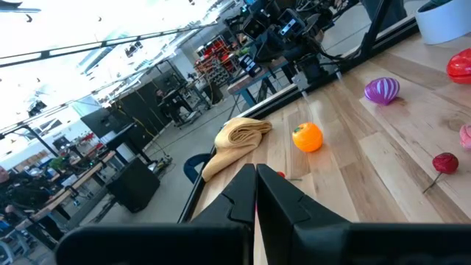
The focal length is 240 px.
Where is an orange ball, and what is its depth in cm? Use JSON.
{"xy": [306, 132], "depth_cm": 42.3}
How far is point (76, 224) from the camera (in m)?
3.136
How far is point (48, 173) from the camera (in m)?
3.202
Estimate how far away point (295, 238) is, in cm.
5.6
